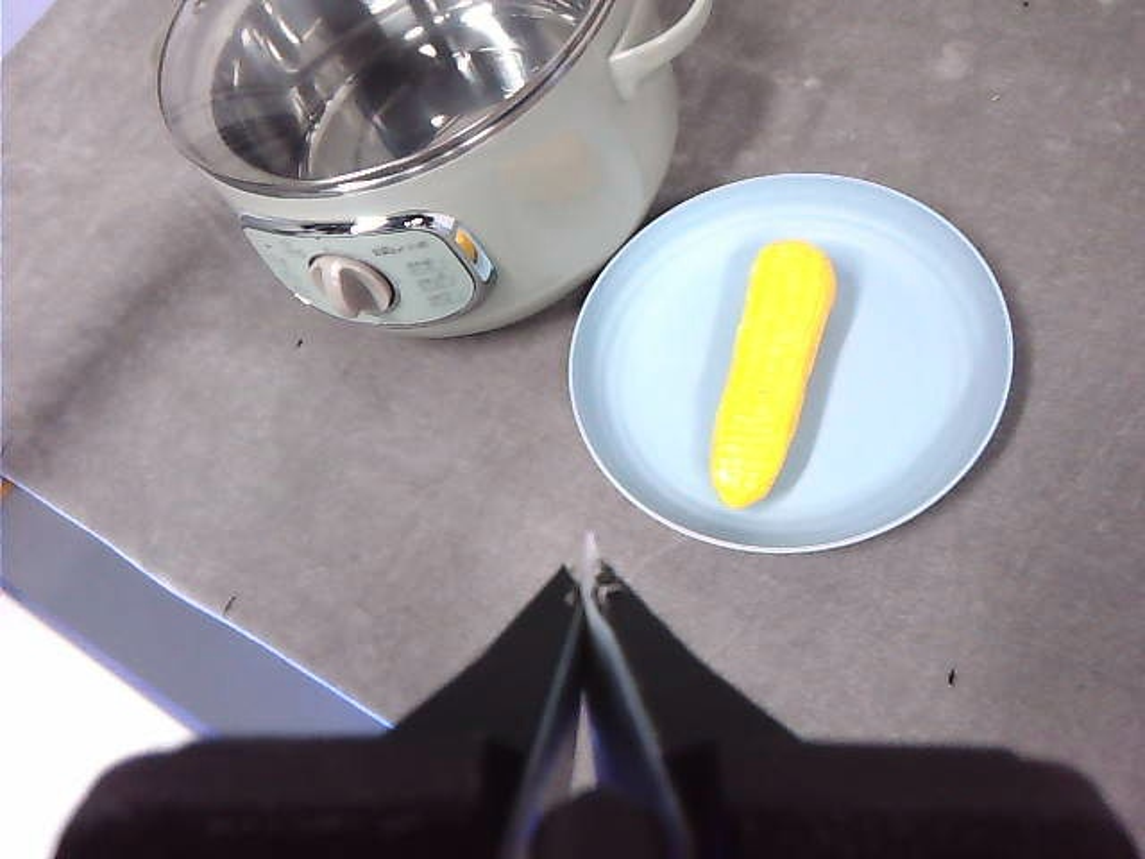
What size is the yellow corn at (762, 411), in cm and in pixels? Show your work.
Real size: about 12.8 cm
Edge pixels: (739, 507), (803, 242)
Apparent size = sqrt((803 - 739)^2 + (507 - 242)^2) = 273 px
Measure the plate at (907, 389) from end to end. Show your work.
Real size: about 19.9 cm
Edge pixels: (569, 363), (1011, 363)
Apparent size = 1011 - 569 = 442 px
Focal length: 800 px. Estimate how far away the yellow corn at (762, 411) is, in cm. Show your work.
Distance from the camera = focal length * real size / apparent size = 800 * 12.8 / 273 = 37.5 cm
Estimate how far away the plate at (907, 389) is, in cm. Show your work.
Distance from the camera = focal length * real size / apparent size = 800 * 19.9 / 442 = 36.0 cm
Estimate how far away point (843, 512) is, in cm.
35.5
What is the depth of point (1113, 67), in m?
0.420
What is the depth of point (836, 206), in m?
0.410
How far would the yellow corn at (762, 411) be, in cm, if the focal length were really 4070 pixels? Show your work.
Distance from the camera = focal length * real size / apparent size = 4070 * 12.8 / 273 = 190.8 cm
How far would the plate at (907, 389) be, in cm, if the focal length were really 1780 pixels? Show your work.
Distance from the camera = focal length * real size / apparent size = 1780 * 19.9 / 442 = 80.1 cm
